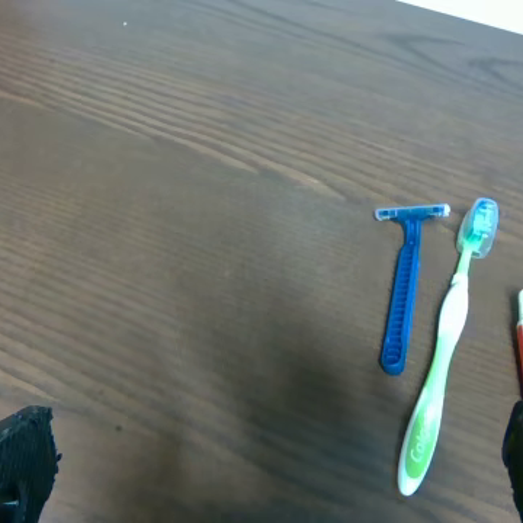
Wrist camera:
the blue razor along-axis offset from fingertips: 0.209 m
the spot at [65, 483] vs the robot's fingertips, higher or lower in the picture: lower
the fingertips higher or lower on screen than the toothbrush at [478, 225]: lower
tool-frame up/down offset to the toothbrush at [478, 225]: down: 0.033 m
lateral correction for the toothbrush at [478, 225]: right
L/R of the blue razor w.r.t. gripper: right
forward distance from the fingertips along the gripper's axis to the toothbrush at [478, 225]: 0.195 m
